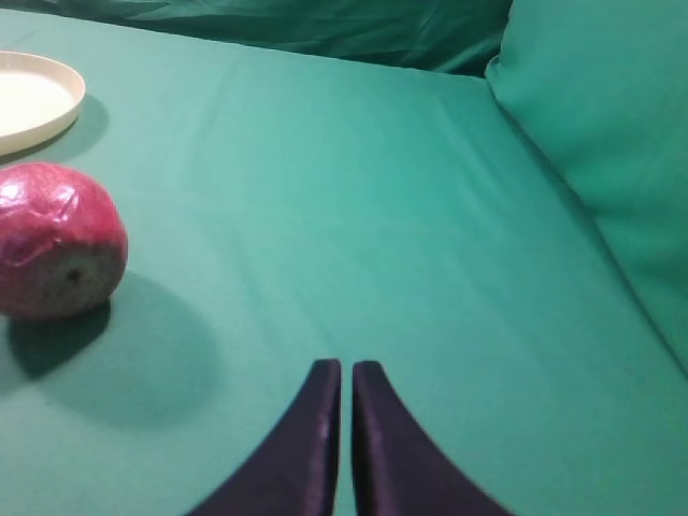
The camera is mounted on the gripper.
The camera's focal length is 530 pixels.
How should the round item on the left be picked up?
Gently, gripping around its sides.
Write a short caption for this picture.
A robot gripper reaches over a mostly empty green surface.
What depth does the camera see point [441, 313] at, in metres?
Approx. 0.326 metres
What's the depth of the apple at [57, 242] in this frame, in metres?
Approx. 0.235 metres
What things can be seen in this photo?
A round red object like a fruit, part of a pale round dish, a green surface, and dark gripper fingers are in view.
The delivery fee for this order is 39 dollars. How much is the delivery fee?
The delivery fee is 39 dollars.
